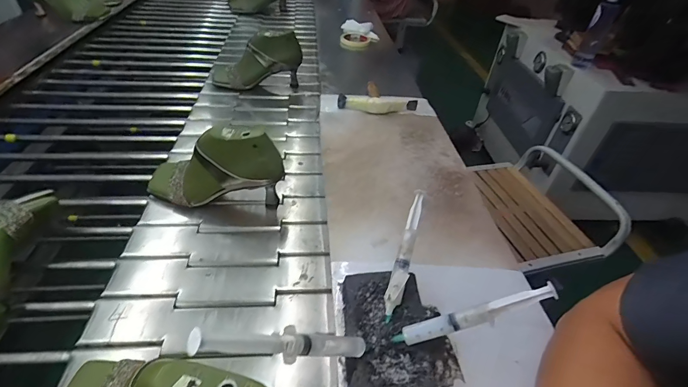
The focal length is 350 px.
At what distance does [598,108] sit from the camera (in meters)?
1.181

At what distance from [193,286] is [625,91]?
4.553ft

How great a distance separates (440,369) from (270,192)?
0.365m

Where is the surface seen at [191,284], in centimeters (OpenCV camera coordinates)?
(-20.4, 12.2, 46.9)

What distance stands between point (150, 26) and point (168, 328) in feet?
4.116

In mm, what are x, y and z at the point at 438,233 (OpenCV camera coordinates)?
(133, 56, 491)

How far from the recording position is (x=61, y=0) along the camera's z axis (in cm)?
110.5

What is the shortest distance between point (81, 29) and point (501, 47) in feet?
5.693

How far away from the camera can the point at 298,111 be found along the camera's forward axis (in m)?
0.856

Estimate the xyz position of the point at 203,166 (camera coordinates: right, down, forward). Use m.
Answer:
(-0.214, -0.042, 0.536)

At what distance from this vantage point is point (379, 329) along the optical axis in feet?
1.160

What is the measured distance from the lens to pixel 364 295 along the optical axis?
37.9 cm

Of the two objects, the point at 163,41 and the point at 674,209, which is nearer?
the point at 163,41

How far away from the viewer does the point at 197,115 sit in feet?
2.663

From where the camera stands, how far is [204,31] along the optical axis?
1267 mm

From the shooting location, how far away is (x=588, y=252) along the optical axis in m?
0.847

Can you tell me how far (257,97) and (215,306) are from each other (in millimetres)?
583

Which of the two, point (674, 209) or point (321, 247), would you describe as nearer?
point (321, 247)

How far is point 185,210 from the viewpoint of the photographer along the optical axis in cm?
58.9

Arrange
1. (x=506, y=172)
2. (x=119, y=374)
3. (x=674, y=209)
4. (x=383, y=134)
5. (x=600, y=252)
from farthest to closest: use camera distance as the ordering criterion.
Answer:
(x=674, y=209)
(x=506, y=172)
(x=600, y=252)
(x=383, y=134)
(x=119, y=374)

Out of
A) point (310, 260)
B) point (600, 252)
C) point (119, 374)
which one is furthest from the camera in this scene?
point (600, 252)

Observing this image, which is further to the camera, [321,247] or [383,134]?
[383,134]

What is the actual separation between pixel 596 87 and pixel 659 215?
78.3 cm
